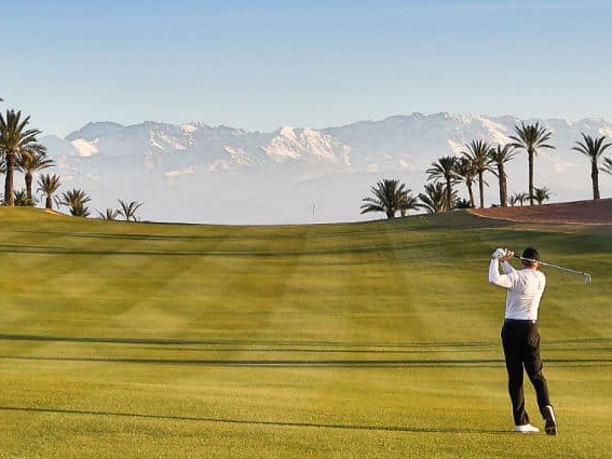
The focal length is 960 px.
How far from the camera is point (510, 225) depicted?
66.1 metres

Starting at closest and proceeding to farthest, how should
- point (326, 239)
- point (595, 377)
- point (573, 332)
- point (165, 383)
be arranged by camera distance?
1. point (165, 383)
2. point (595, 377)
3. point (573, 332)
4. point (326, 239)

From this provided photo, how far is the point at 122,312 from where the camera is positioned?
34.8m

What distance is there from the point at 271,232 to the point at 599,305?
41889mm

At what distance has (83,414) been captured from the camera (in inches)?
545

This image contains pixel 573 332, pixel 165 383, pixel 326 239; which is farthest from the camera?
pixel 326 239

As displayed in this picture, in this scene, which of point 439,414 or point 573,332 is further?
point 573,332

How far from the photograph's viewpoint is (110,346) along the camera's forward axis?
2677 cm

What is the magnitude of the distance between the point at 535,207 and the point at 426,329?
51374 mm

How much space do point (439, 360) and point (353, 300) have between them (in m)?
13.7

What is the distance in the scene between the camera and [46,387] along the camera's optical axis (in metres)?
16.6

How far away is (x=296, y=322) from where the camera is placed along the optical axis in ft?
108

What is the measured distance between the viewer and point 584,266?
4660cm

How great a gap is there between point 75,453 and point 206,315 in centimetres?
2282

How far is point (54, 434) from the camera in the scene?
12507mm

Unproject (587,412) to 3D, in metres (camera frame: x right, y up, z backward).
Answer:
(4.94, -3.20, -16.97)

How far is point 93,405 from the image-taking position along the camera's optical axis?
47.9 feet

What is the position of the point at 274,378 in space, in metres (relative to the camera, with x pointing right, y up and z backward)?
(-0.68, -3.25, -20.90)

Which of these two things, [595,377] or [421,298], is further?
[421,298]

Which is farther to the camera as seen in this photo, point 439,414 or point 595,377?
point 595,377

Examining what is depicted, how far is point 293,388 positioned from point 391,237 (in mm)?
47812

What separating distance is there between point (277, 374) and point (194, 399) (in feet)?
20.0

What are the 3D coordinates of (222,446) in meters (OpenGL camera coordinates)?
(-1.07, -2.79, -12.26)
